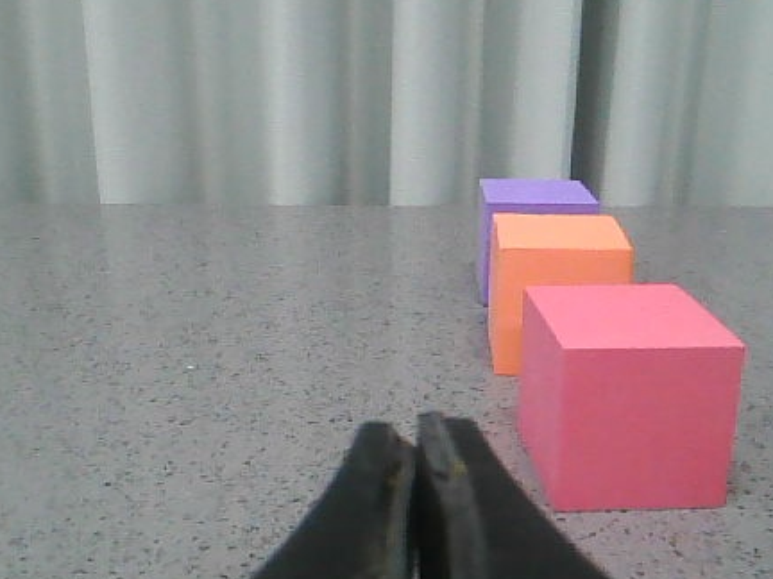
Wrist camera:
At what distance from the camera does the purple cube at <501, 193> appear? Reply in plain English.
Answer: The camera is 49.1 cm from the purple cube at <501, 193>.
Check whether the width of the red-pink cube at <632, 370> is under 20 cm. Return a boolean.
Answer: true
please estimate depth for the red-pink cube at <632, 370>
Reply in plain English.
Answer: The red-pink cube at <632, 370> sits about 28.5 cm away.
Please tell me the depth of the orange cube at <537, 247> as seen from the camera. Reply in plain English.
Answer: Close to 38.6 cm.
